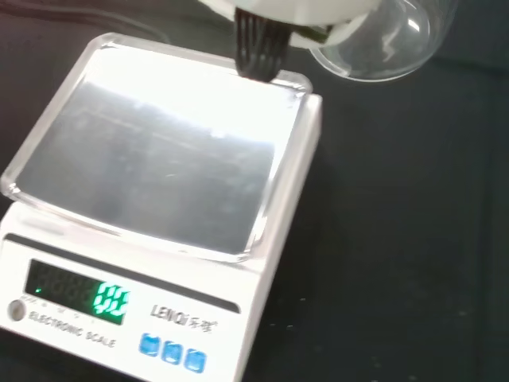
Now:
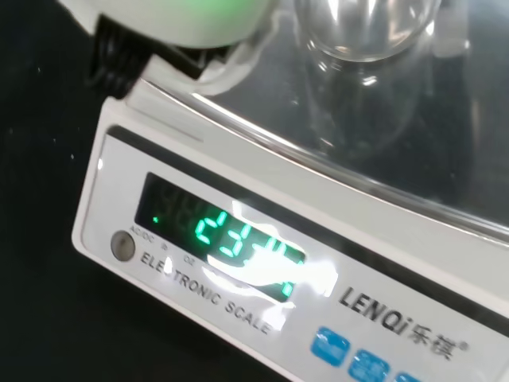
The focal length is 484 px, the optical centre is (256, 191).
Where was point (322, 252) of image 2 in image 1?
[139, 287]
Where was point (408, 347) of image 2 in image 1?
[189, 331]
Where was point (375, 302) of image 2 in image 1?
[169, 310]
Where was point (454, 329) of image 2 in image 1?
[210, 315]
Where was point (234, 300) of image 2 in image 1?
[91, 330]
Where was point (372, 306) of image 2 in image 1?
[168, 313]
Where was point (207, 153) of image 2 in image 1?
[68, 242]
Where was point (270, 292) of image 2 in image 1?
[112, 319]
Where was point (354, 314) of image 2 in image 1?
[159, 320]
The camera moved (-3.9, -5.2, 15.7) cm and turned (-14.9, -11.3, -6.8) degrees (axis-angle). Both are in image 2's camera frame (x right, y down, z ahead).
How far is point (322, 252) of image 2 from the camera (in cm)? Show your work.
Same point in image 1: (139, 287)
Lens distortion: small
With the camera's turn undone = (139, 287) rotated by (14.9, 11.3, 6.8) degrees = (235, 151)
Shift in y = 151 - 252 = -101 px
Pixels from centre = 151 - 191 = -40 px
Depth = (focal length × move down - pixels from centre × move ahead) / shift = (484 × (-5.2) - (-40) × 15.7) / (-101) = (-2516.8 - (-628)) / (-101) = -1888.8 / (-101) = 18.7 cm
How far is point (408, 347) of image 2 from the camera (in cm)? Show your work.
Same point in image 1: (189, 331)
Lens distortion: small
With the camera's turn undone = (189, 331) rotated by (14.9, 11.3, 6.8) degrees = (278, 198)
Shift in y = 198 - 347 = -149 px
Pixels from centre = 198 - 191 = 7 px
Depth = (focal length × move down - pixels from centre × move ahead) / shift = (484 × (-5.2) - 7 × 15.7) / (-149) = (-2516.8 - 109.9) / (-149) = -2626.7 / (-149) = 17.6 cm
